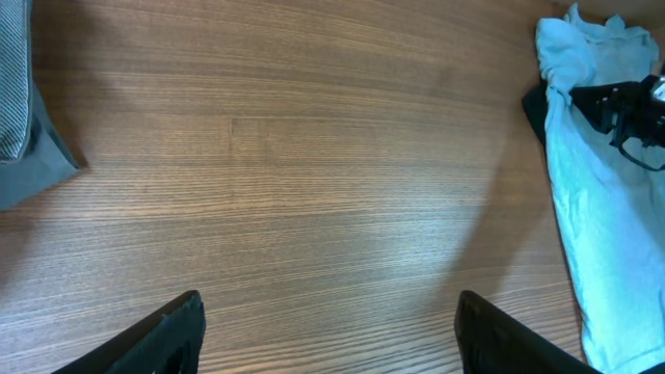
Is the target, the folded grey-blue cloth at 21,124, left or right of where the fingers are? left
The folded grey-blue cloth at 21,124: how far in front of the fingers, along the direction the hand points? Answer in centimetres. 16.0 cm
